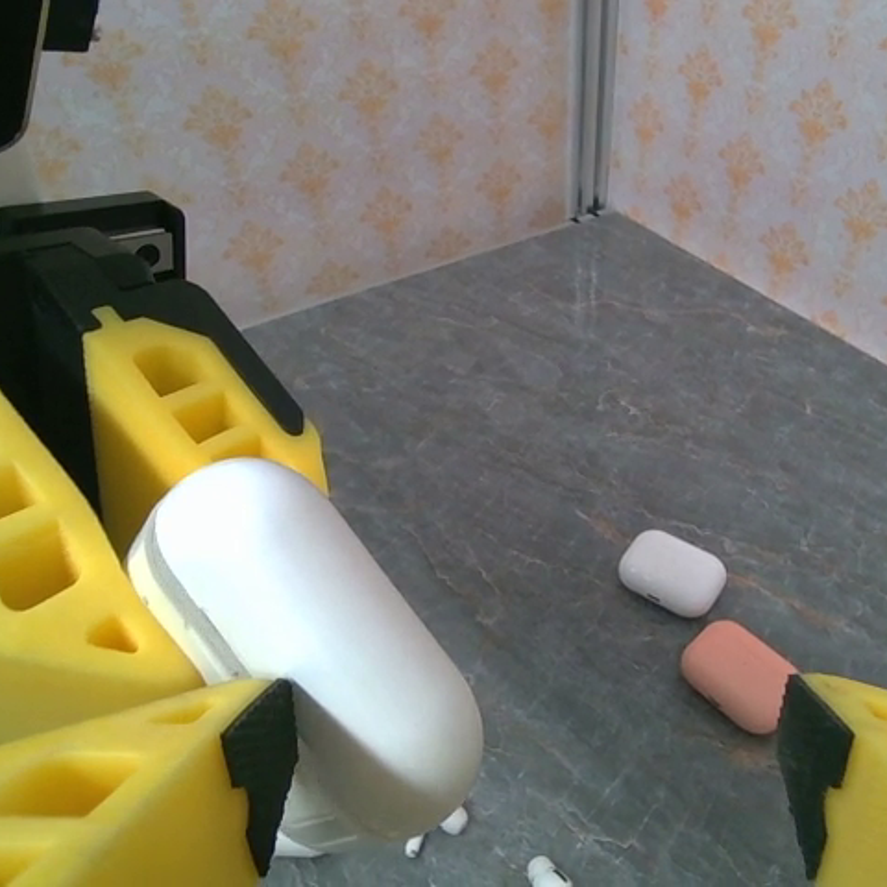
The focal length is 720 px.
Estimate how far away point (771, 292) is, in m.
0.719
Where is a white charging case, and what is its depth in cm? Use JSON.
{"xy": [250, 564], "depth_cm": 9.6}
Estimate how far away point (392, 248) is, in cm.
80.4
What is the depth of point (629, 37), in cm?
76.5
